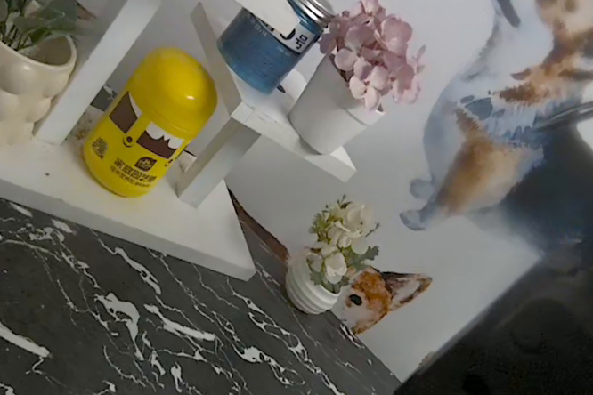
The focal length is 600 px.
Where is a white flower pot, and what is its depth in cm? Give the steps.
Location: (331, 116)
Edges: (304, 89), (354, 136)
Size in pixels = sqrt((354 - 304)^2 + (136 - 89)^2) = 69 px
Actual size: about 5.6 cm
Depth = focal length * actual size / size in pixels = 600 * 5.6 / 69 = 48.7 cm
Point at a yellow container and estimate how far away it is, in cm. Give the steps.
Location: (159, 113)
Edges: (105, 187), (197, 60)
Size in pixels = sqrt((197 - 105)^2 + (187 - 60)^2) = 157 px
Actual size: about 13.1 cm
Depth = focal length * actual size / size in pixels = 600 * 13.1 / 157 = 50.1 cm
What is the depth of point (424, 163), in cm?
70.3
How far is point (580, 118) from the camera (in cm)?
65.1
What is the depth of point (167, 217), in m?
0.574
